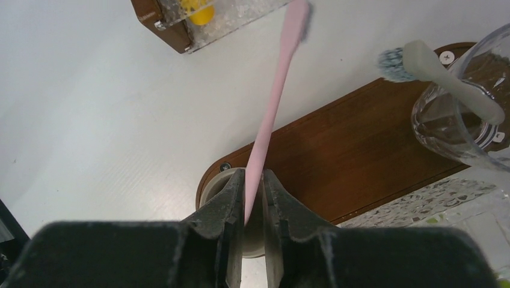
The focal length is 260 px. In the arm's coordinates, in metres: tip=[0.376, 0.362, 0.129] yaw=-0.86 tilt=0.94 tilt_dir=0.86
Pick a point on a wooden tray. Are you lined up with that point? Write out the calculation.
Wooden tray: pixel (349, 161)
Spot straight below the gripper: (279, 163)
Gap right in the picture ≈ 0.066 m
Gap up in the picture ≈ 0.004 m
Picture right, in the arm's axes = (cos(yaw), sin(yaw)) = (cos(-0.86), sin(-0.86)) = (0.652, -0.758)
Picture up, in the arm's axes = (-sin(yaw), cos(yaw)) = (0.758, 0.652)
Move = gap right × picture right + gap up × picture up = 0.066 × (0.652, -0.758) + 0.004 × (0.758, 0.652) = (0.046, -0.047) m
Goal = tip + move = (0.376, 0.362) + (0.046, -0.047) = (0.422, 0.315) m
Distance to move = √(0.046² + (-0.047)²) = 0.066 m
Lined up (within 0.02 m)? 0.066 ≥ 0.02, so no
